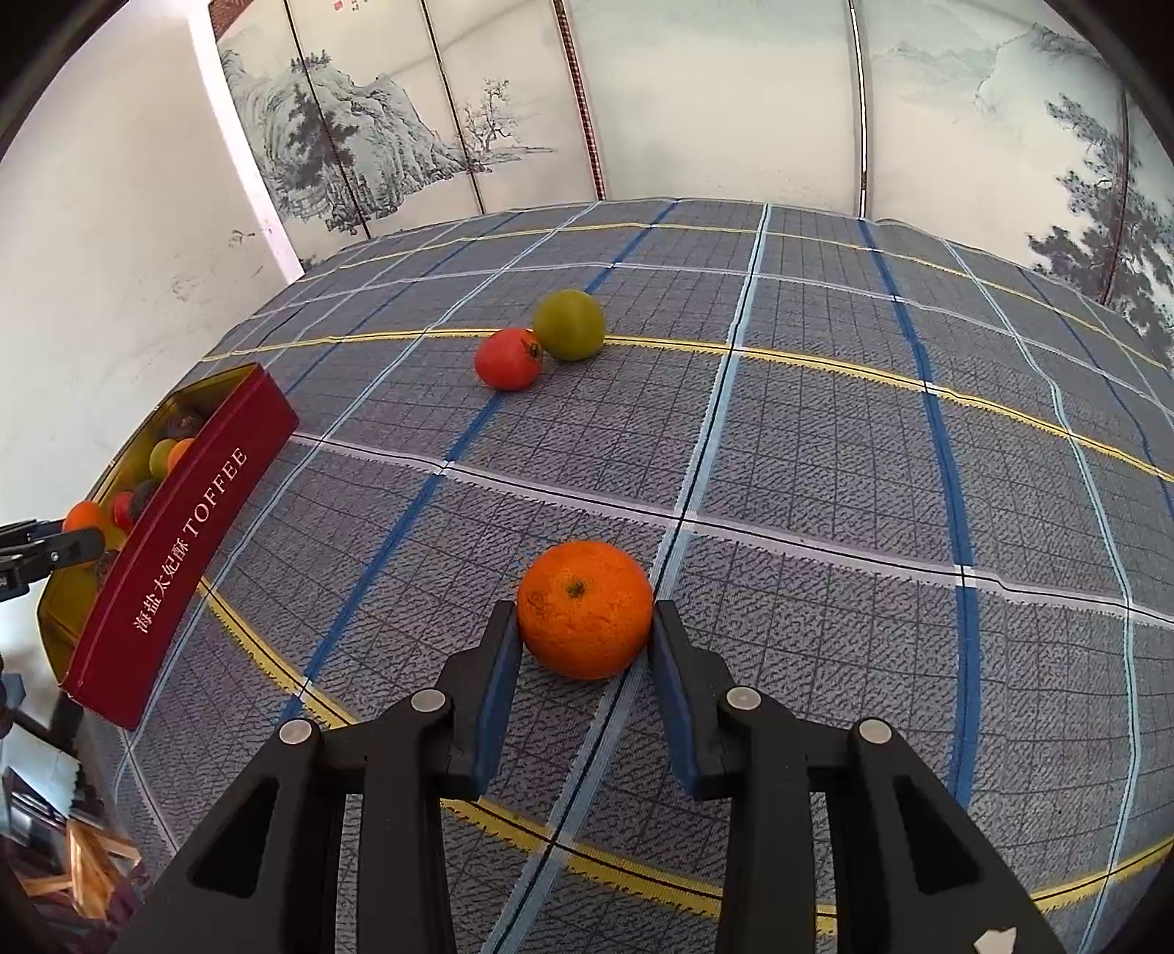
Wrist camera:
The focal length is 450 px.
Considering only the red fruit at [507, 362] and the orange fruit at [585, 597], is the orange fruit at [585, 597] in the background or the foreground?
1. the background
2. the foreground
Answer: 2. the foreground
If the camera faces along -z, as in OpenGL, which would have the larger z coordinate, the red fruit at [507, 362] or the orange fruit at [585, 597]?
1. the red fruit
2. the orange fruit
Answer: 2. the orange fruit
